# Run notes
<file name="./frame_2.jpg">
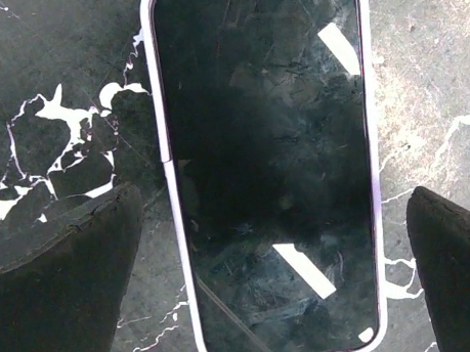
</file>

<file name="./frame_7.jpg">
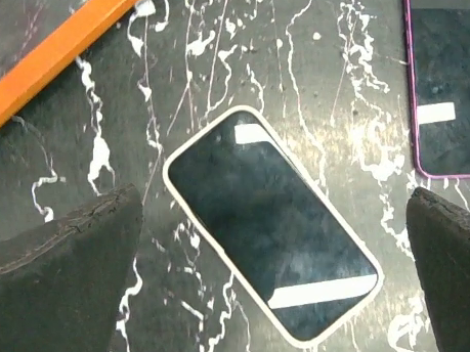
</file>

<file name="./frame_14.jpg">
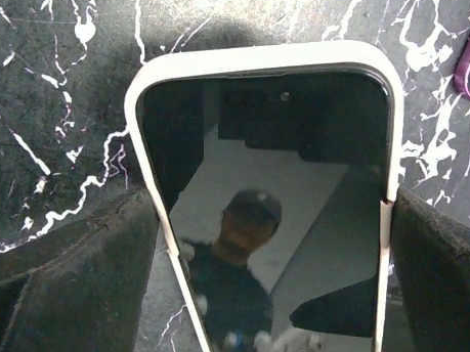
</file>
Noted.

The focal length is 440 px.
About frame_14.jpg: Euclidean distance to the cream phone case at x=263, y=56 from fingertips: 5.2 centimetres
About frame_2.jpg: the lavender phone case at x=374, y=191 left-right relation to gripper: right
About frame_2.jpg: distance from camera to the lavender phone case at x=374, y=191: 16.1 centimetres
